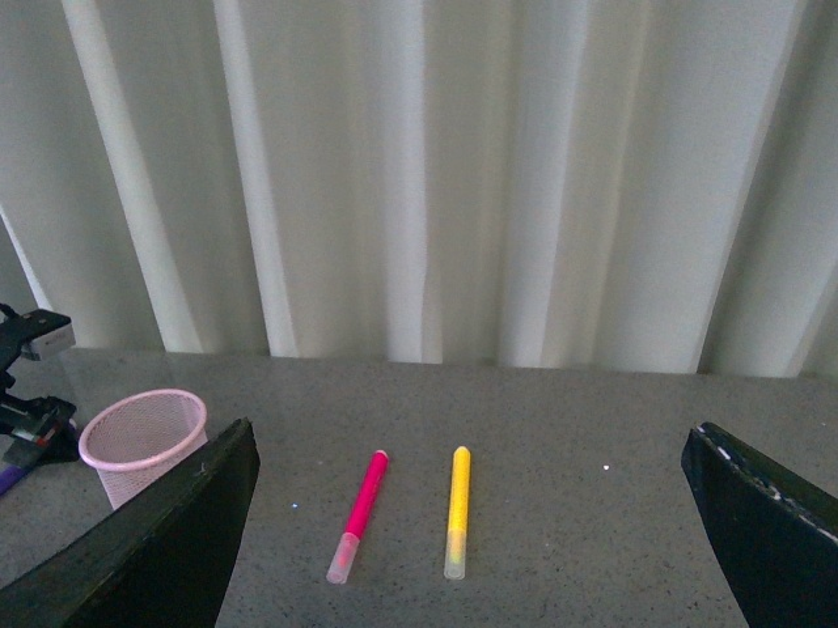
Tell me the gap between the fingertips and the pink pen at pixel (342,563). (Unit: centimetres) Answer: I estimate 34.1 cm.
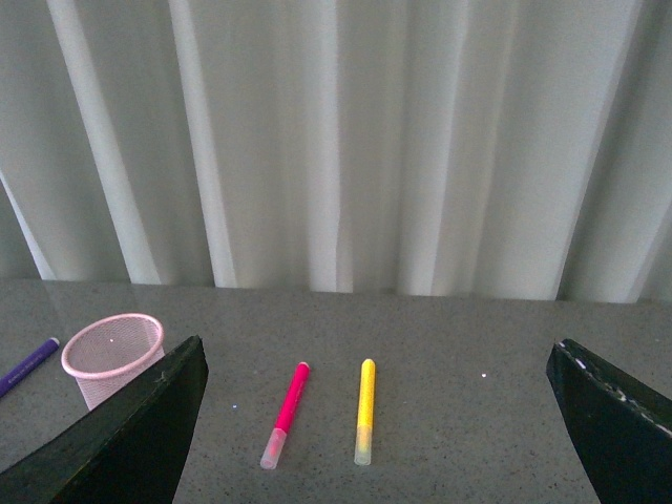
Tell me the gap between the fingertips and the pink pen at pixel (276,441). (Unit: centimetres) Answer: I estimate 34.6 cm.
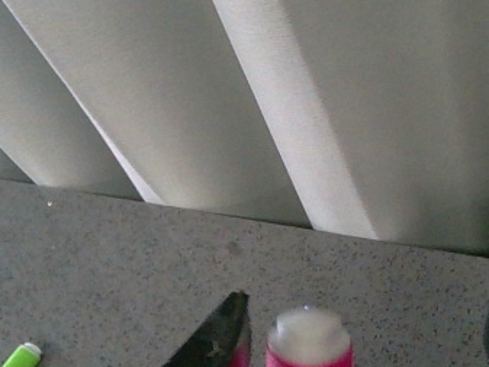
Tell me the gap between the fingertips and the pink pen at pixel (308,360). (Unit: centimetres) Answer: I estimate 1.2 cm.
